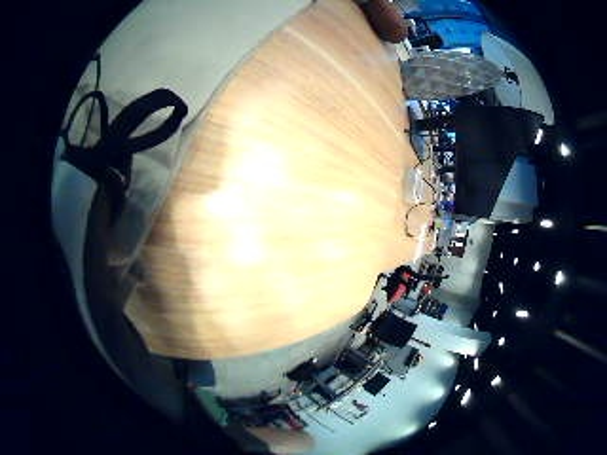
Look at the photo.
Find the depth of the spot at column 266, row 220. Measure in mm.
100 mm

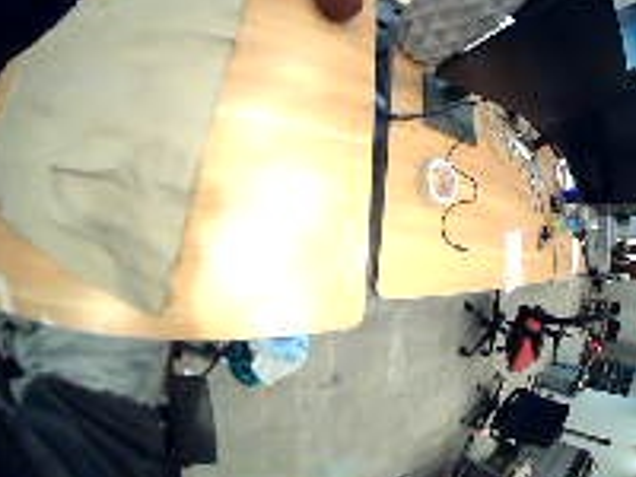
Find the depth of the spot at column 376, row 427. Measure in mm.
1349 mm

